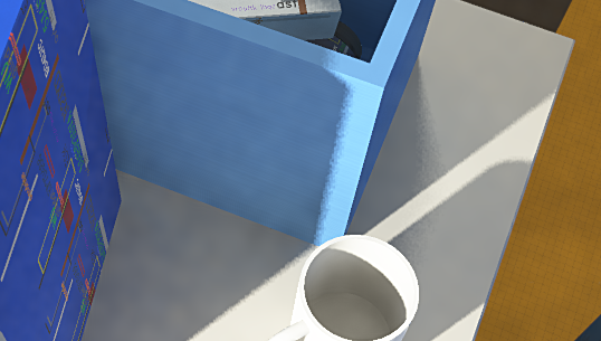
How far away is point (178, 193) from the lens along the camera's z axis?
739 mm

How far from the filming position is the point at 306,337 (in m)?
0.623

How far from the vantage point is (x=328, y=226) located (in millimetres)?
694

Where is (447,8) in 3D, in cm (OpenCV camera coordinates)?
(12.7, -14.0, 84.9)

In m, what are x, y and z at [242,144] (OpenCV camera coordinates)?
(-0.038, -0.017, 0.642)

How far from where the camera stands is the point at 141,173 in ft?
2.414

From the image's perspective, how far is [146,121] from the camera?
664 millimetres

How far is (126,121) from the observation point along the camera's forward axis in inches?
26.54

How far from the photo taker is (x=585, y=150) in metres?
1.807

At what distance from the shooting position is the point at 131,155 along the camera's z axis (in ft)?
2.351

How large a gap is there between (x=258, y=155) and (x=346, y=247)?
0.085 metres

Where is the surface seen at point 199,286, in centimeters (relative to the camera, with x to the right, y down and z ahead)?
(-7.4, 8.5, 70.3)

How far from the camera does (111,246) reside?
0.713 meters
